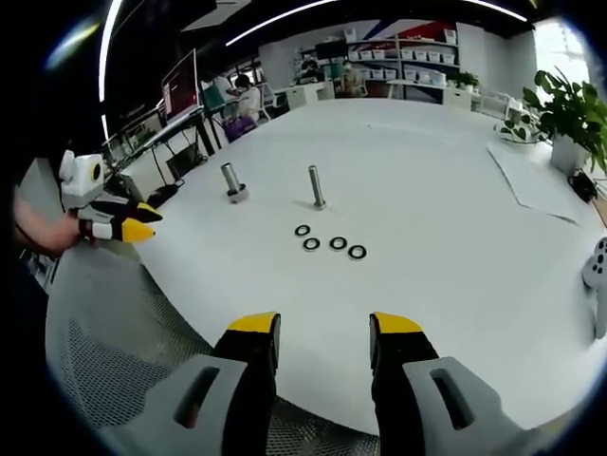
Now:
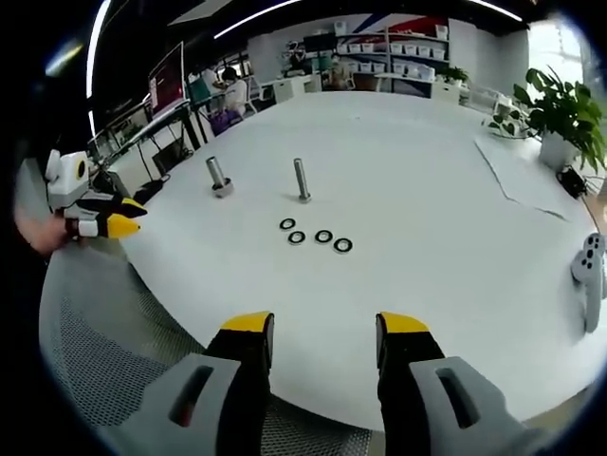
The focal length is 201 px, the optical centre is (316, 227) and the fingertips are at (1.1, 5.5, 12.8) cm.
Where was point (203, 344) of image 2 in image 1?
[213, 347]
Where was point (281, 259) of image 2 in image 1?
[294, 265]
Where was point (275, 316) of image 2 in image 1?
[281, 317]
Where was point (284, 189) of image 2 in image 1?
[298, 196]
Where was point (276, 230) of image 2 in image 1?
[291, 236]
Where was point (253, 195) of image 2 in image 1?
[268, 201]
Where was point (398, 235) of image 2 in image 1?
[411, 242]
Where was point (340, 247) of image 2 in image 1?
[354, 254]
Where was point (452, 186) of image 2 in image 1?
[465, 193]
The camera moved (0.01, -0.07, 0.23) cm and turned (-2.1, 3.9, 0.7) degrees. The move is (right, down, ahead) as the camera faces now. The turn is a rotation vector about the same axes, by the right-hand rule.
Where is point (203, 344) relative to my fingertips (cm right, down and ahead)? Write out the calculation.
Match in image 1: (213, 347)
Lens distortion: too large to triangulate
Depth ~ 14.6 cm
Right of the camera ~ -10.8 cm
Down from the camera ~ 11.2 cm
From the fingertips = (right, down, depth) - fingertips = (-10.8, 11.2, 14.6) - (1.1, 5.5, 12.8) = (-11.9, 5.7, 1.8) cm
If I closed now, would that point be between the fingertips? no
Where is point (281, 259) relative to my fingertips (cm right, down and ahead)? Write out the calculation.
Match in image 1: (294, 265)
Lens distortion: small
Without the rotation = (294, 265) rotated by (2.1, -3.9, -0.7) degrees = (281, 258)
Parallax in y = 258 - 259 = -1 px, too small to triangulate
Depth ~ 20.8 cm
Right of the camera = (x - centre x) * depth / focal length = (281 - 316) * 20.8 / 201 = -3.6 cm
Down from the camera = (y - centre y) * depth / focal length = (259 - 227) * 20.8 / 201 = 3.3 cm
From the fingertips = (right, down, depth) - fingertips = (-3.6, 3.3, 20.8) - (1.1, 5.5, 12.8) = (-4.7, -2.2, 8.0) cm
If I closed now, would that point be between the fingertips? no
